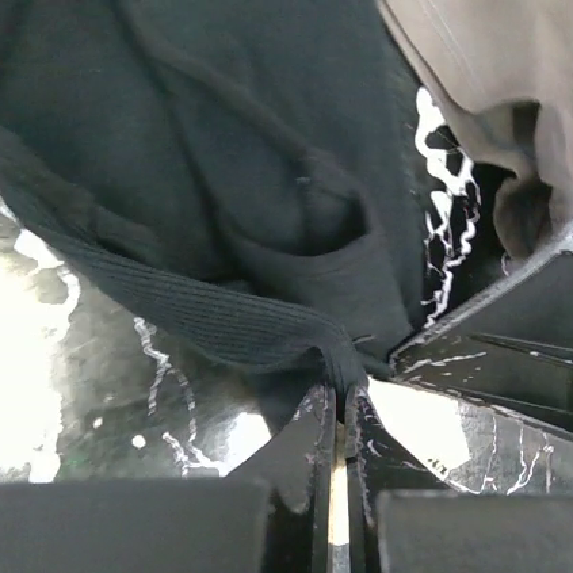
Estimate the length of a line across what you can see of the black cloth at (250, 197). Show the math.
Actual size ≈ 13.7 cm
Edges: (4, 197), (412, 197)
Size in the image = 412 - 4 = 408 px
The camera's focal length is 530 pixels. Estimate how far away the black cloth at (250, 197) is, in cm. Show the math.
Depth = focal length × actual size / size in the image = 530 × 13.7 / 408 = 17.8 cm
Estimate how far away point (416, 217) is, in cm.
21.1
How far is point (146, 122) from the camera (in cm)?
16.9
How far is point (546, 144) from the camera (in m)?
0.204
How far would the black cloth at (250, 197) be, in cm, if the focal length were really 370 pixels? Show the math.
Depth = focal length × actual size / size in the image = 370 × 13.7 / 408 = 12.4 cm
